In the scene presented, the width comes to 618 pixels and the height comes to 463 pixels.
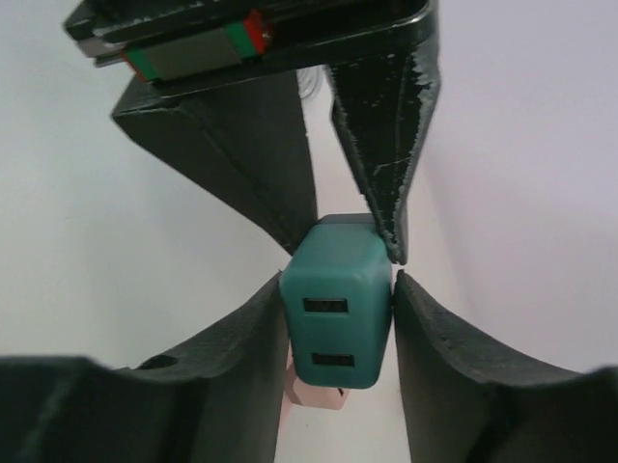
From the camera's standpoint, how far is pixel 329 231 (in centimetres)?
13.6

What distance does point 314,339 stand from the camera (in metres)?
0.120

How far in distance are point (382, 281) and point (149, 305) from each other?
8.58 inches

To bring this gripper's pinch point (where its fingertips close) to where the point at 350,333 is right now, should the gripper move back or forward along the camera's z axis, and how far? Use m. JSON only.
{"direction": "back", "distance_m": 0.032}

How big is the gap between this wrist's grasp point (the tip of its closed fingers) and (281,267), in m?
0.243

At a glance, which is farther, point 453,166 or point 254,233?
point 453,166

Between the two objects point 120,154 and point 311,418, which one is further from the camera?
point 311,418

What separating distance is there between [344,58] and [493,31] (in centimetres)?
61.5

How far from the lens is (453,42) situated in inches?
24.10

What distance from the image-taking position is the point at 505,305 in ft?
2.114

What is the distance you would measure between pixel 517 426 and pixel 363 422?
1.393ft

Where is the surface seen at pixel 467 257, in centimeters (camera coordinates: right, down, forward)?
(26.2, 4.2, 66.5)

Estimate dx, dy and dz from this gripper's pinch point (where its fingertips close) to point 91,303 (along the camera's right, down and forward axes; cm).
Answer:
(-14.5, 2.7, 11.8)

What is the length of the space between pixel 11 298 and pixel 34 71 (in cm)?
13.8

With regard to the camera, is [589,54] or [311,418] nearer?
[311,418]

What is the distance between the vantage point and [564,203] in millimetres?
563

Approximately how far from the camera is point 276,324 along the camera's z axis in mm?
110

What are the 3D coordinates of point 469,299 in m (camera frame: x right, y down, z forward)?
(0.271, 0.115, 0.678)

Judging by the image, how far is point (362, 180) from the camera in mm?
106

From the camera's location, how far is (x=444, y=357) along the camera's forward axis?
0.075 m

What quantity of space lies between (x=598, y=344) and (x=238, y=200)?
0.659 metres

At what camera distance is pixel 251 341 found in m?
0.087

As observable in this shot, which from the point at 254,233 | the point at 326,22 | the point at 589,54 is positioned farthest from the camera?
the point at 589,54

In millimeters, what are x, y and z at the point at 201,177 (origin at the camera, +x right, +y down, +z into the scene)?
(-29, -14, 115)

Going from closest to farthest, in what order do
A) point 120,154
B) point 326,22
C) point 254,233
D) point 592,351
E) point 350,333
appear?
1. point 326,22
2. point 350,333
3. point 120,154
4. point 254,233
5. point 592,351

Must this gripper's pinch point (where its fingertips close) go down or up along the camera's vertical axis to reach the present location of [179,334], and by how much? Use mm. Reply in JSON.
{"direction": "down", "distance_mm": 56}

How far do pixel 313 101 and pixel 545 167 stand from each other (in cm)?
35.2
